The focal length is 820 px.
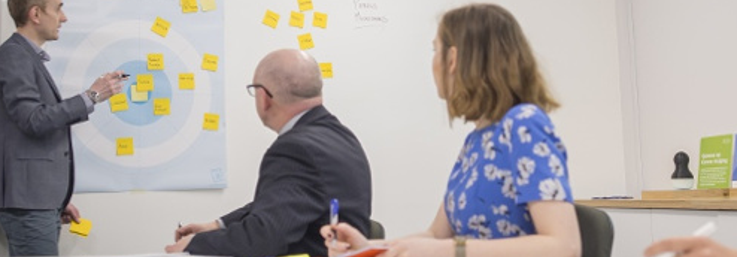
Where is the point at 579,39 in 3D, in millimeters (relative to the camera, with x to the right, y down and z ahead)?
(1081, -456, 4329)

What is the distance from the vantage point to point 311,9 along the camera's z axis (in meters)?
3.84

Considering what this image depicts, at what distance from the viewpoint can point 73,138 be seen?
3.33 metres

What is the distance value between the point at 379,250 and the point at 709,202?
204 centimetres

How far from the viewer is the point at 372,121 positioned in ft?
12.8

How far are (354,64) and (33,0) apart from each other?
1472 millimetres

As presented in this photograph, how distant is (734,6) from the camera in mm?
3617

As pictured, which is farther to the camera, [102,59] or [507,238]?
[102,59]

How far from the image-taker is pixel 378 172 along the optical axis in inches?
154

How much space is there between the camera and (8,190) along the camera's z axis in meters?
2.95

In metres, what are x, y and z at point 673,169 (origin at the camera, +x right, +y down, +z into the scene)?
(1.44, 0.20, 4.01)

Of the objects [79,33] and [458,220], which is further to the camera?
[79,33]

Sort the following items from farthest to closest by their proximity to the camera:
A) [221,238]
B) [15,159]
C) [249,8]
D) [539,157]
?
[249,8], [15,159], [221,238], [539,157]

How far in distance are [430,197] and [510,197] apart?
237 cm

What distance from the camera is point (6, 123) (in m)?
3.02

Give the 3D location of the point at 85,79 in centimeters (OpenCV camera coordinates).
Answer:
(-118, -20, 337)

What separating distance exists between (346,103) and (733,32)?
1.69 m

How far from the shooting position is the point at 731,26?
3635mm

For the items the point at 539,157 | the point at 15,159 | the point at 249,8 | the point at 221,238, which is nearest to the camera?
the point at 539,157

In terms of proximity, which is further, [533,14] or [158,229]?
[533,14]

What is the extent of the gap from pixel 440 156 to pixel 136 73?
1492 mm

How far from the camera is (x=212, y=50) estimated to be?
362 centimetres

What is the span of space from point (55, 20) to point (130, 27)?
1.28 feet
